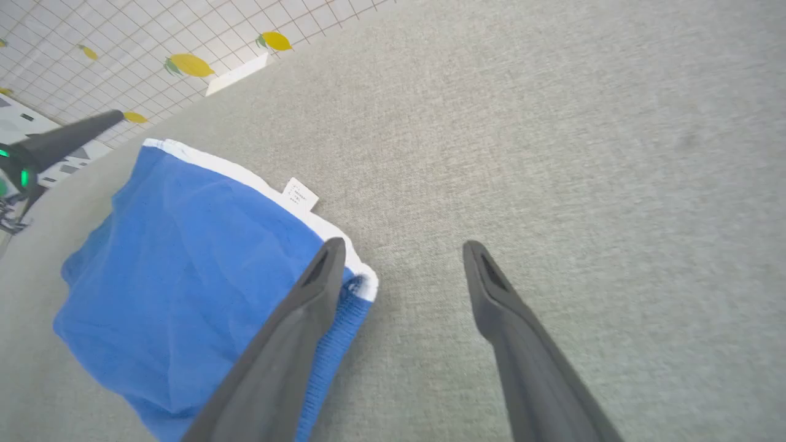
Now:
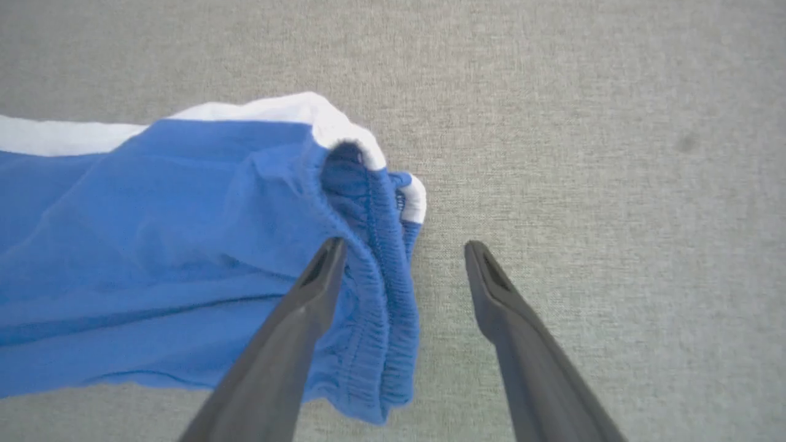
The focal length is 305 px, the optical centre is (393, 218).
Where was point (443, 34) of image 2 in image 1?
[422, 172]
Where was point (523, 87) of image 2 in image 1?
[500, 204]
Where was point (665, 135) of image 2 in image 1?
[663, 222]
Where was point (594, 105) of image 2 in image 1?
[574, 208]
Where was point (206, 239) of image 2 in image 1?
hidden
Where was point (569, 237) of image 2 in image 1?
[582, 353]
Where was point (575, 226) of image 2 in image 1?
[586, 338]
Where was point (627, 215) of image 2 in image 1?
[643, 318]
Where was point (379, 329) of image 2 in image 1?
moved
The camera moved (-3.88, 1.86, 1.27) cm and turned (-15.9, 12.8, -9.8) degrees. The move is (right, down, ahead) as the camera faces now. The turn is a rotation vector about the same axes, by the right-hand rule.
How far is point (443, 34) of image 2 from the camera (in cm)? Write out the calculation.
Match in image 1: (422, 172)
Lens distortion: small
Corrected for the turn = (422, 172) rotated by (15.9, -12.8, 9.8) degrees = (369, 79)
Parallax in x = 369 − 443 = -74 px
Pixels from centre = 369 − 393 = -24 px
Depth = (focal length × move right − pixels from centre × move ahead) / parallax = (305 × (-3.88) − (-24) × 1.27) / (-74) = (-1183.4 − (-30.48)) / (-74) = -1152.92 / (-74) = 15.6 cm
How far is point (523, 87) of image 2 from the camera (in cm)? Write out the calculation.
Match in image 1: (500, 204)
Lens distortion: small
Corrected for the turn = (500, 204) rotated by (15.9, -12.8, 9.8) degrees = (439, 132)
Parallax in x = 439 − 523 = -84 px
Pixels from centre = 439 − 393 = 46 px
Depth = (focal length × move right − pixels from centre × move ahead) / parallax = (305 × (-3.88) − 46 × 1.27) / (-84) = (-1183.4 − 58.42) / (-84) = -1241.82 / (-84) = 14.8 cm
